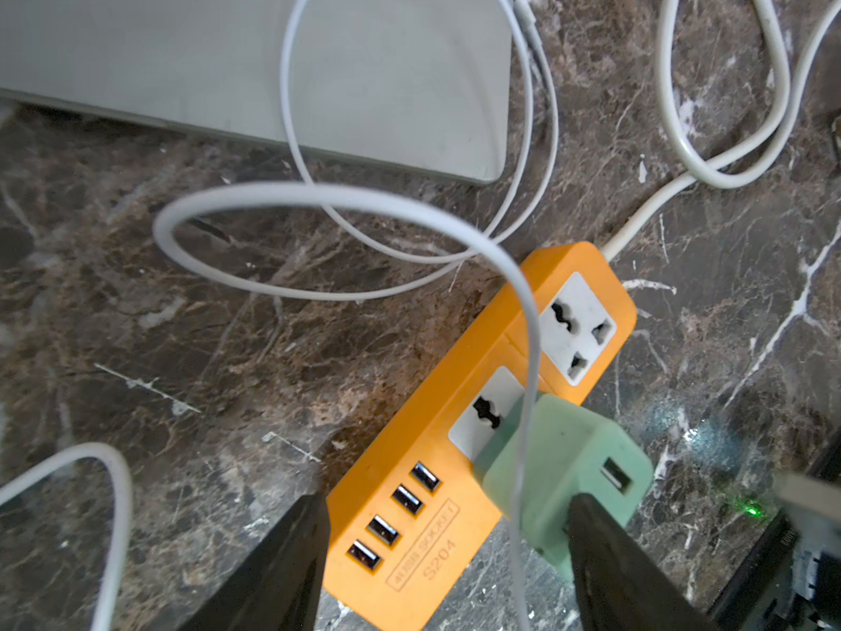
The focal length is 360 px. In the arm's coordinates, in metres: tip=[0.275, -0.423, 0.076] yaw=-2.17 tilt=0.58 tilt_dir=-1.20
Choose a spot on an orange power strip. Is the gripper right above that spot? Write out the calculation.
Orange power strip: pixel (532, 273)
Where the gripper would land: (409, 463)
Error right in the picture: about 0.059 m
Error up in the picture: about 0.067 m
Picture right, in the arm's axes = (cos(yaw), sin(yaw)) = (cos(-2.17), sin(-2.17)) = (-0.564, -0.826)
Picture up, in the arm's axes = (-sin(yaw), cos(yaw)) = (0.826, -0.564)
Move = error right * picture right + error up * picture up = 0.059 * (-0.564, -0.826) + 0.067 * (0.826, -0.564) = (0.022, -0.087) m
Target = tip + move = (0.275, -0.423) + (0.022, -0.087) = (0.297, -0.510) m
Length of the move = sqrt(0.022^2 + (-0.087)^2) = 0.090 m
Lined up (within 0.02 m)? 0.090 >= 0.02, so no
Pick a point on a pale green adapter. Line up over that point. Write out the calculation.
Pale green adapter: pixel (560, 468)
Where the gripper would land: (409, 463)
Error right in the picture: about 0.035 m
Error up in the picture: about 0.008 m
Picture right, in the arm's axes = (cos(yaw), sin(yaw)) = (cos(-2.17), sin(-2.17)) = (-0.564, -0.826)
Picture up, in the arm's axes = (-sin(yaw), cos(yaw)) = (0.826, -0.564)
Move = error right * picture right + error up * picture up = 0.035 * (-0.564, -0.826) + 0.008 * (0.826, -0.564) = (-0.013, -0.033) m
Target = tip + move = (0.275, -0.423) + (-0.013, -0.033) = (0.262, -0.456) m
Length of the move = sqrt((-0.013)^2 + (-0.033)^2) = 0.035 m
Lined up to begin with (within 0.02 m)? 0.035 >= 0.02, so no
